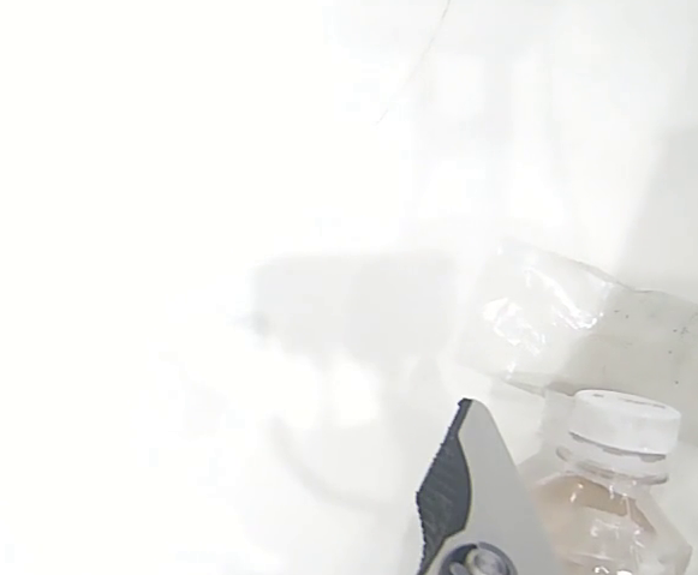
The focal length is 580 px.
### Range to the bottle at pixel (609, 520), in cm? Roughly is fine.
20 centimeters

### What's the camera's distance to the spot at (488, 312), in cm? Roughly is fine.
23 centimeters

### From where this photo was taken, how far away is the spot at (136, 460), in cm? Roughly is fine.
23 centimeters

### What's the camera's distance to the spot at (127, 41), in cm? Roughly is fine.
21 centimeters

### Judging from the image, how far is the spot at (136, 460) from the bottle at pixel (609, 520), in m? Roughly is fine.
0.17 meters

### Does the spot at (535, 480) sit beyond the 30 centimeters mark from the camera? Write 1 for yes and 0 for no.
0

